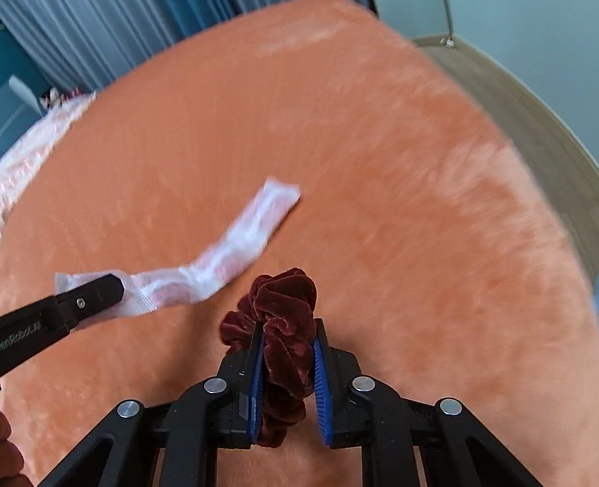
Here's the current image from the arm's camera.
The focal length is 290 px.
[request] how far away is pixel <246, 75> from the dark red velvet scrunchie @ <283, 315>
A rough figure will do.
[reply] 491 mm
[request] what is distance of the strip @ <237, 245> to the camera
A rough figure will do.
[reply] 230 mm
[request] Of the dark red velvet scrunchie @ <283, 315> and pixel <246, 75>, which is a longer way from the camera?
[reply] pixel <246, 75>
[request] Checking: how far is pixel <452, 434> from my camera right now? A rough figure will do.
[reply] 54 mm
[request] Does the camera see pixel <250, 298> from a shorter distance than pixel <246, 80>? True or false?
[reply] true
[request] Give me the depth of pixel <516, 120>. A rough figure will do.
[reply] 863 mm
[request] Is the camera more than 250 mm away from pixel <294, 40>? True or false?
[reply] true
